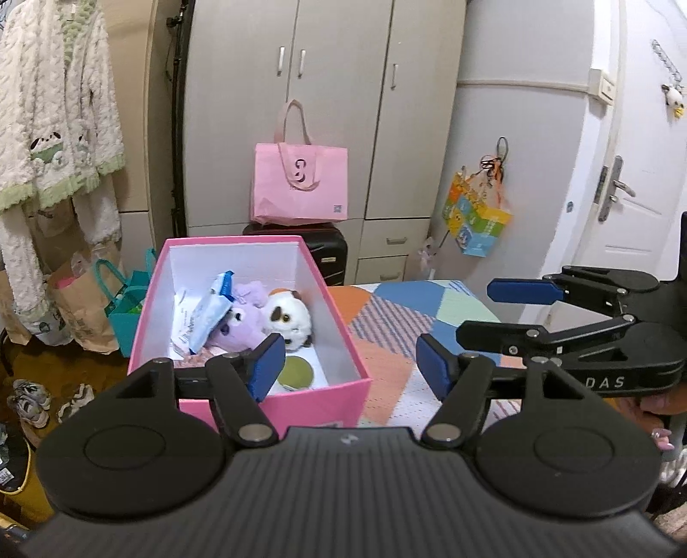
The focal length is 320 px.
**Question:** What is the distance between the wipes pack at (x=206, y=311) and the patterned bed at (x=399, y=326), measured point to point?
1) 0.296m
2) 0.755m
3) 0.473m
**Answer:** 1)

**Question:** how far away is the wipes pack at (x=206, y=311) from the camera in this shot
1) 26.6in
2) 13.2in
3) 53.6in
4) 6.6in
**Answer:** 2)

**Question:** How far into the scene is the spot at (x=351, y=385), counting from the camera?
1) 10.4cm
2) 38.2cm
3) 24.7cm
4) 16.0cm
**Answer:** 3)

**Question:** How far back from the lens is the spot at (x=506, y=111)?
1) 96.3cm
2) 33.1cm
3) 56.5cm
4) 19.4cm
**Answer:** 1)

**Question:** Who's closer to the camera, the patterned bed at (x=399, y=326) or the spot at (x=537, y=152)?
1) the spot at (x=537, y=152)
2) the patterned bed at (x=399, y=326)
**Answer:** 2)

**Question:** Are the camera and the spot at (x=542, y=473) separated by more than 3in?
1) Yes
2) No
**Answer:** 2)

